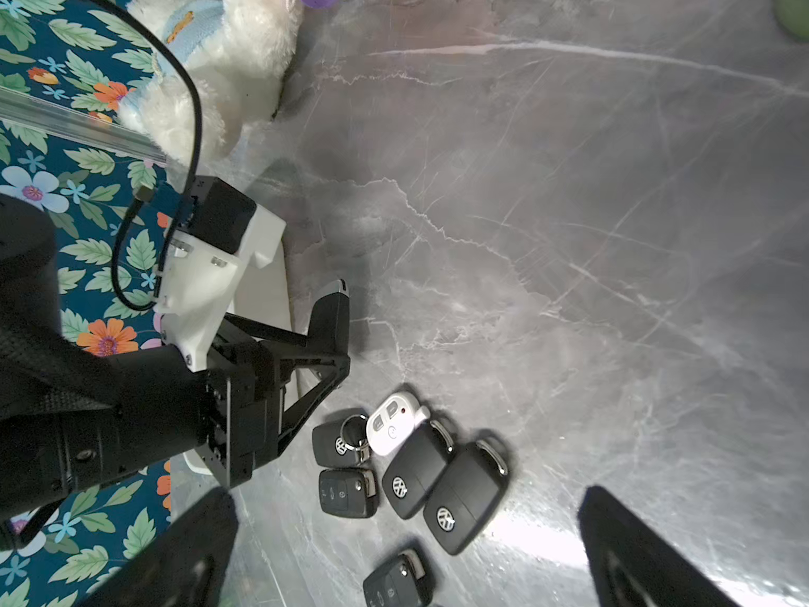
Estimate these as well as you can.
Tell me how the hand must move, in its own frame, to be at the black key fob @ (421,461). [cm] 1.8 cm to the right / 10.0 cm down / 10.2 cm forward
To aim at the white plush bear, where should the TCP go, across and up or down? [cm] 14.1 cm to the left / 14.4 cm up
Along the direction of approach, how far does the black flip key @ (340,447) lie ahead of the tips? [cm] approximately 14.3 cm
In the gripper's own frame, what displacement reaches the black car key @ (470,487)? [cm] 4.4 cm to the right / 9.2 cm down / 7.8 cm forward
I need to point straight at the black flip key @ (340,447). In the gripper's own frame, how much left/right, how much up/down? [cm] 4.3 cm to the left / 13.3 cm down
